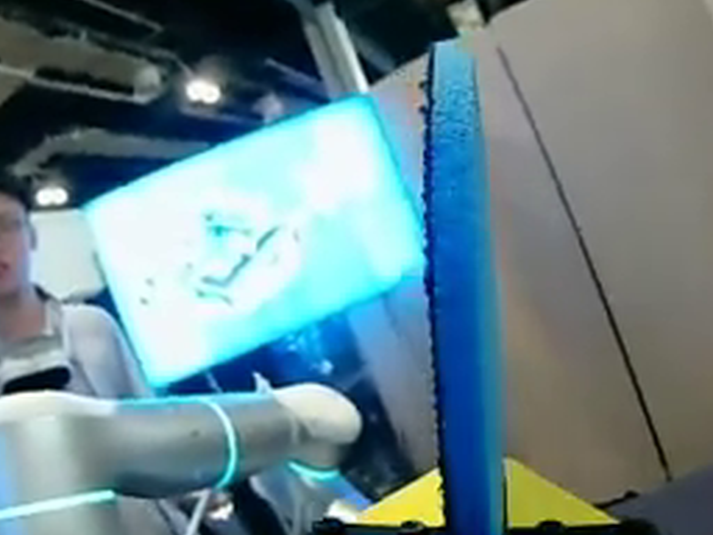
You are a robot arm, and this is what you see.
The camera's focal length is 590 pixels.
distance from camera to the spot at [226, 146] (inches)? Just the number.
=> 72.5
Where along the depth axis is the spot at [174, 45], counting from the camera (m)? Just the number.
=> 5.456
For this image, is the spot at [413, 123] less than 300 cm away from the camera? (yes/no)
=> yes
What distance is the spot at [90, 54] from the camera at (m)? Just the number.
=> 4.839
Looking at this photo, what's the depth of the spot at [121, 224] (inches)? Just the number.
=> 70.6
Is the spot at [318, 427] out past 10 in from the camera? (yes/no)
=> yes
